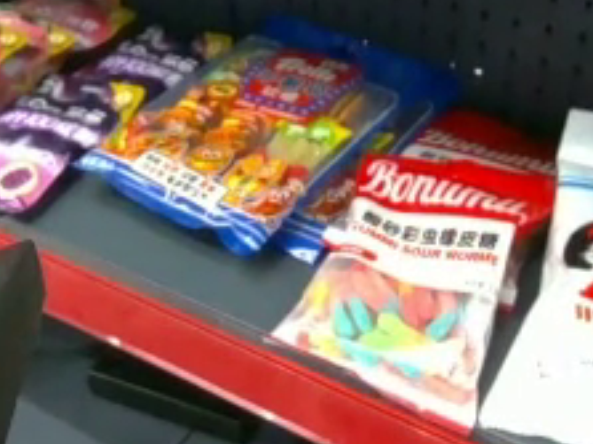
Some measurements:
| depth reading for the surface at 389,73 | 68.2 centimetres |
| the surface at 57,163 or the surface at 102,14 farther away | the surface at 102,14 |
| nearest pick (the surface at 498,253, the surface at 158,126) | the surface at 498,253 |
